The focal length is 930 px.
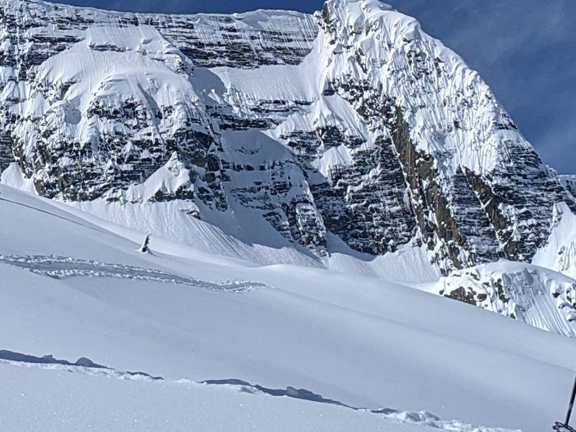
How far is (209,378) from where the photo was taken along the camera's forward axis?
254 inches

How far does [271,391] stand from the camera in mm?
5249

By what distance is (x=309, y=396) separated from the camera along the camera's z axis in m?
5.53

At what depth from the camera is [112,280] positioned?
527 inches

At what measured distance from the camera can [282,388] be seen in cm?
743

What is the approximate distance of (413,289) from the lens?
2698 centimetres

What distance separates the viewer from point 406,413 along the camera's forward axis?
14.5ft

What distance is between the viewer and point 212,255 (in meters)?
59.1

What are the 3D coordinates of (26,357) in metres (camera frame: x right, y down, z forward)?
(-1.50, 0.81, 5.21)

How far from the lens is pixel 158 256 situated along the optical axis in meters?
27.0
